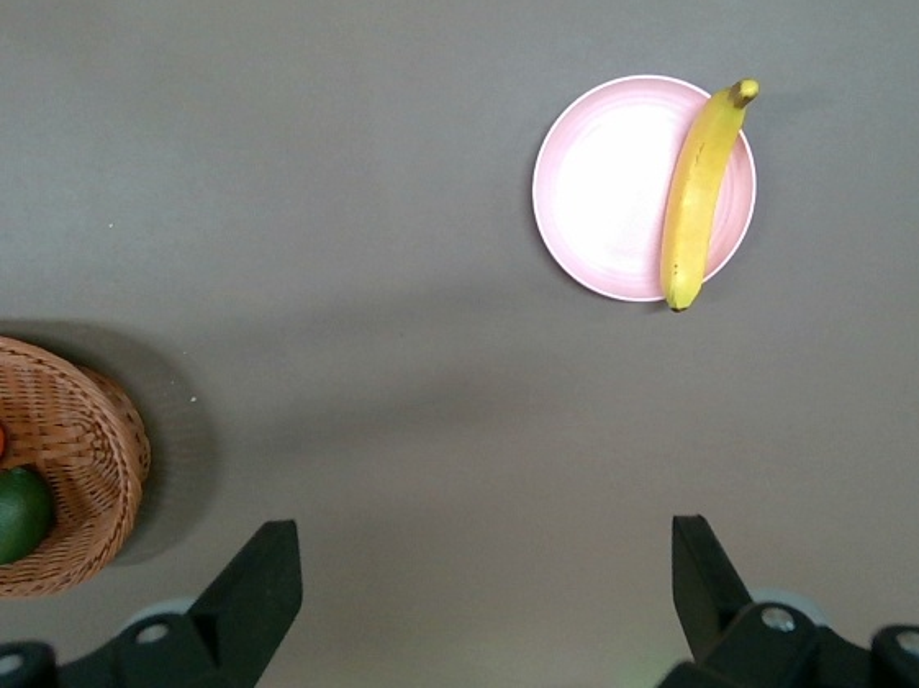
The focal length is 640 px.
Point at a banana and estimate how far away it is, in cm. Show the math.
Location: (708, 146)
Edge pixels: (666, 299), (728, 89)
Apparent size = √((728 − 666)² + (299 − 89)²) = 219 px
True size ≈ 17.7 cm
Depth = focal length × true size / apparent size = 640 × 17.7 / 219 = 51.7 cm
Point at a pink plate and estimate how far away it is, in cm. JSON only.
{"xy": [606, 162], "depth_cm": 56.7}
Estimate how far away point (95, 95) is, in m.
0.565
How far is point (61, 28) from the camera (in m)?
0.556
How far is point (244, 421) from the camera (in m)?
0.614
